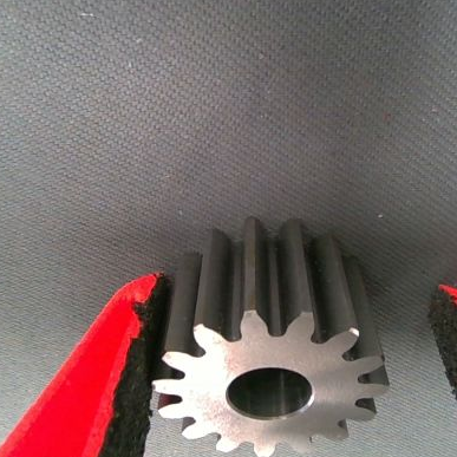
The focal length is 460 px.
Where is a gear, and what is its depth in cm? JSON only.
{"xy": [275, 359], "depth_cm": 7.6}
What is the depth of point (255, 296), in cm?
7.3
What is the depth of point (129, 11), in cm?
7.0
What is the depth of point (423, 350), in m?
0.113
